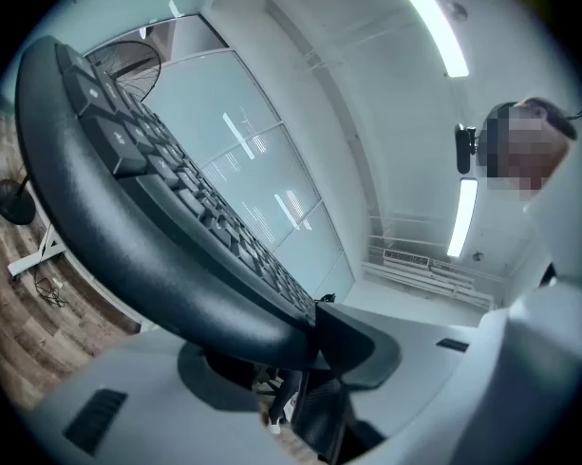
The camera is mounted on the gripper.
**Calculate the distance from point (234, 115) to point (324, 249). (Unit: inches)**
~80.2 in

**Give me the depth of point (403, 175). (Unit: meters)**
~1.907 m

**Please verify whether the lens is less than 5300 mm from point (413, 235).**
Yes

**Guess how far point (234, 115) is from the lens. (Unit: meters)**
~1.080 m

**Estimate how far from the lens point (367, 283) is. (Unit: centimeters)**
~311.9 cm

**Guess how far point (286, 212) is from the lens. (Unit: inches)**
~64.5 in

